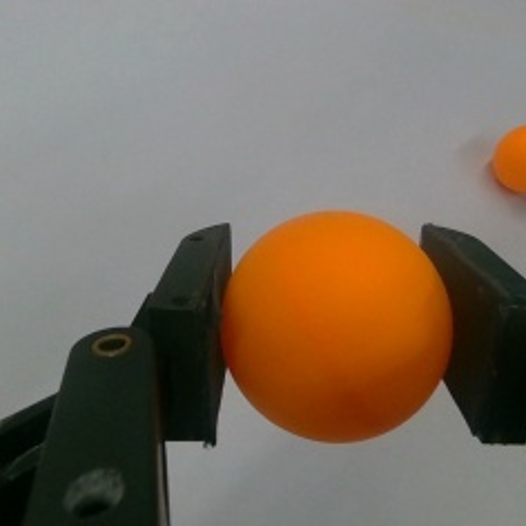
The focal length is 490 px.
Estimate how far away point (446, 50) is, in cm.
34.7
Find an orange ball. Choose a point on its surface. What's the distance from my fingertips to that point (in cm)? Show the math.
Where the fingertips would meet: pixel (319, 267), depth ≈ 11.2 cm
Orange ball: pixel (337, 322), depth ≈ 8.0 cm
Forward = object depth - fingertip depth = 8.0 - 11.2 = -3.2 cm
Right of the fingertips ≈ 0.0 cm
Down from the fingertips ≈ 0.9 cm
Total distance = √(forward² + right² + down²) = √((-3.2)² + 0.0² + 0.9²) = 3.3 cm
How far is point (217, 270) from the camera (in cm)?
9.4
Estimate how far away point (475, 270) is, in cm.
8.6
